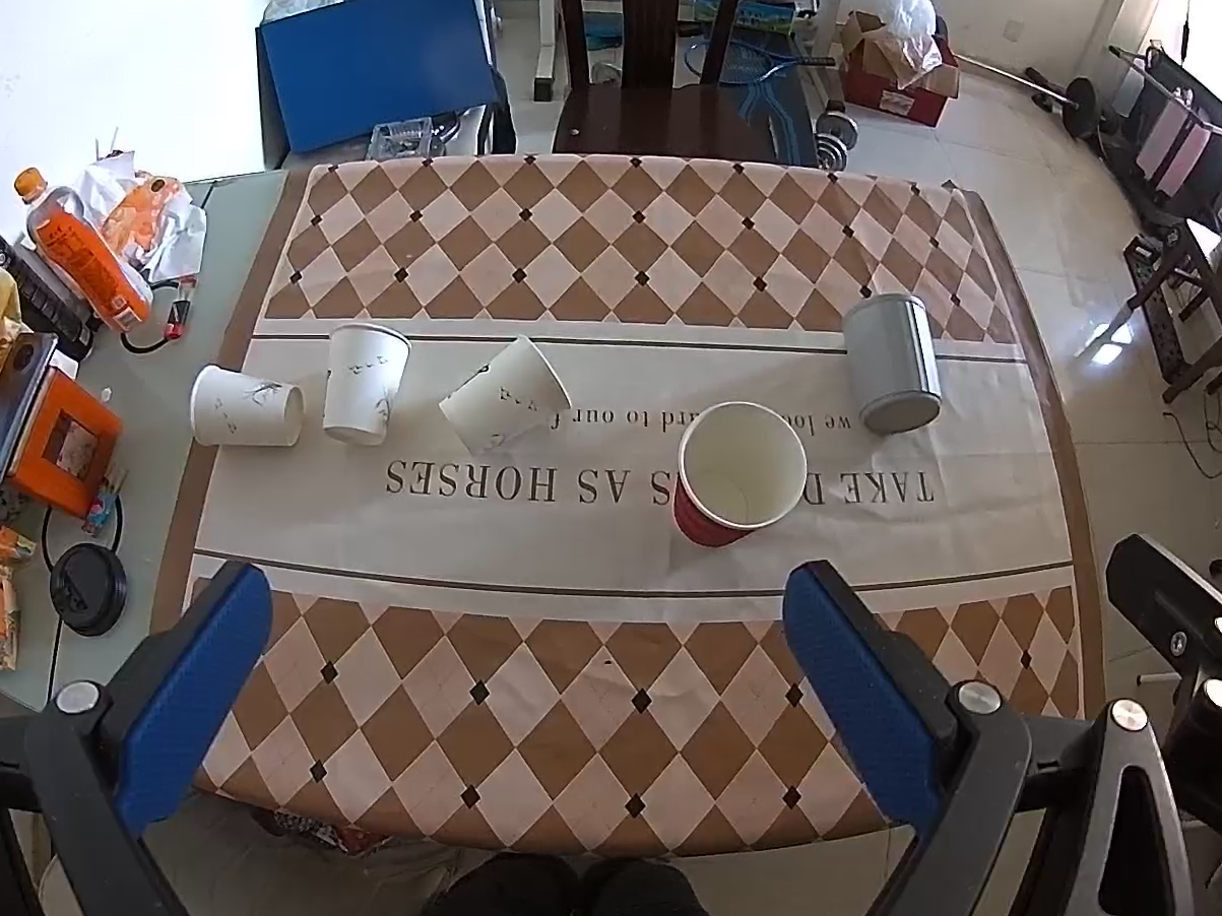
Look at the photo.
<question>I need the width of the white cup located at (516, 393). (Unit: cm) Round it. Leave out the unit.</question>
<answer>6</answer>
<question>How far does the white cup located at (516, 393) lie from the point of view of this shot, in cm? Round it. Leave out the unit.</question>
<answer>49</answer>
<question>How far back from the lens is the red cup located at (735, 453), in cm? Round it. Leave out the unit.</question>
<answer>45</answer>
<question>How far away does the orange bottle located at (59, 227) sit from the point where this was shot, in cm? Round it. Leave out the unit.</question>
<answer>48</answer>
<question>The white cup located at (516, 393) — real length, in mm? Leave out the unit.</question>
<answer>91</answer>
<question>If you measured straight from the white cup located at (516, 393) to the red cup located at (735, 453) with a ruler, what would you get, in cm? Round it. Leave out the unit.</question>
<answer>18</answer>
